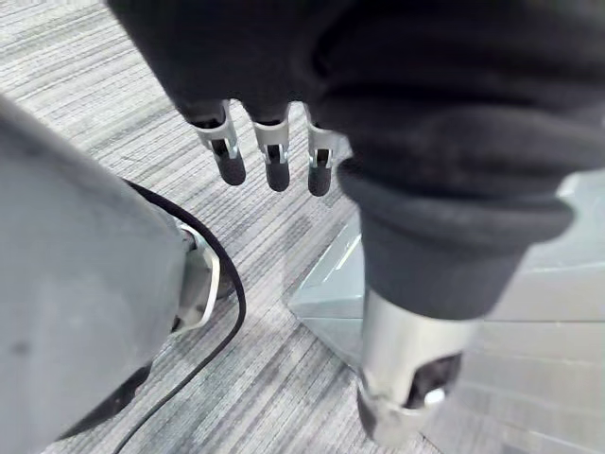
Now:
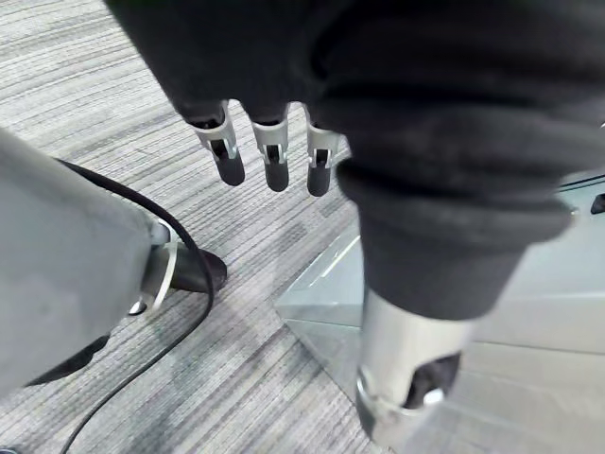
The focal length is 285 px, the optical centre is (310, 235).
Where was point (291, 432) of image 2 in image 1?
[321, 434]
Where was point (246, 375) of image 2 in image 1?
[267, 381]
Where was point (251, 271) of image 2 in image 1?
[259, 272]
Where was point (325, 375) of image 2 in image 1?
[349, 371]
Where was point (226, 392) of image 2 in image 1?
[249, 401]
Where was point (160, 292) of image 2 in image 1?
moved
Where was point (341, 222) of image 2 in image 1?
[345, 211]
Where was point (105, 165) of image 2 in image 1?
hidden
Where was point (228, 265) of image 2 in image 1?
[236, 267]
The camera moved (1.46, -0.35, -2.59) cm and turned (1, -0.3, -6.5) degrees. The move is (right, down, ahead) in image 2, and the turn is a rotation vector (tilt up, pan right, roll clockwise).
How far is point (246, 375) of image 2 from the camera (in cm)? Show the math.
Same point in image 1: (267, 381)
Lens distortion: small
Without the rotation = (267, 381) rotated by (-1, 0.3, 6.5) degrees = (251, 381)
Parallax in y = 381 − 375 = 6 px, too small to triangulate
Estimated depth ≈ 45.8 cm
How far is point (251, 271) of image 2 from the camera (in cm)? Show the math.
Same point in image 1: (259, 272)
Lens distortion: small
Without the rotation = (259, 272) rotated by (-1, 0.3, 6.5) degrees = (256, 271)
Parallax in x = 256 − 251 = 5 px, too small to triangulate
Estimated depth ≈ 49.8 cm
